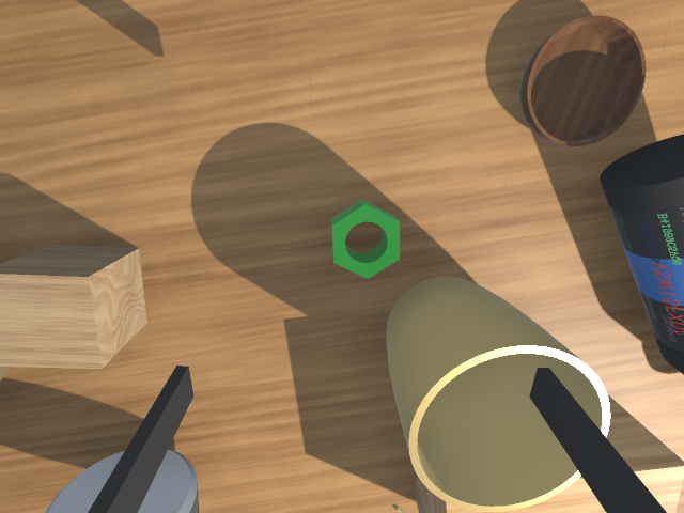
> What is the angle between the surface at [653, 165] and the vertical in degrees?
0°
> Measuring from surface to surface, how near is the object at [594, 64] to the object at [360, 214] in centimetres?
9 cm
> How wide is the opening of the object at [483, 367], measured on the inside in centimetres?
8 cm
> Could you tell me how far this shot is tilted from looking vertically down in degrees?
17°
